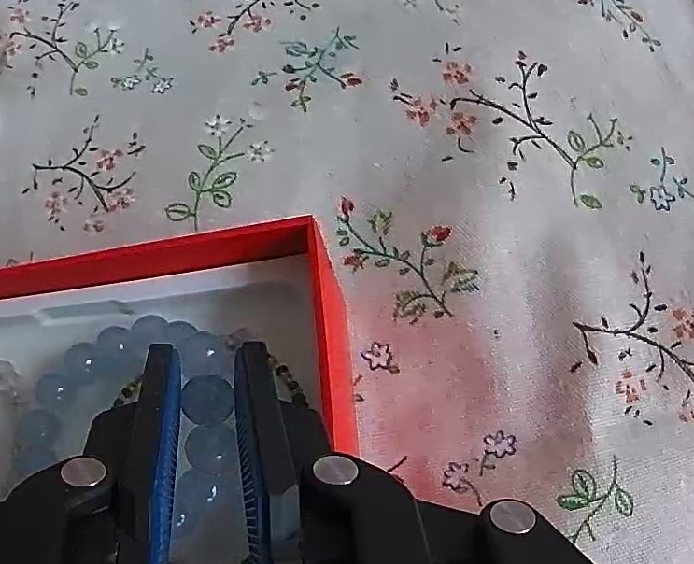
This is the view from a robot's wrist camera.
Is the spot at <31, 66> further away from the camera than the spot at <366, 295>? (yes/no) Yes
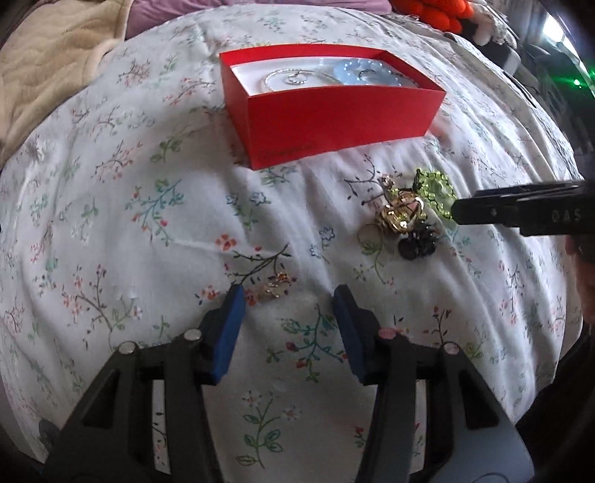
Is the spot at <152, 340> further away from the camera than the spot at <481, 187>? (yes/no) No
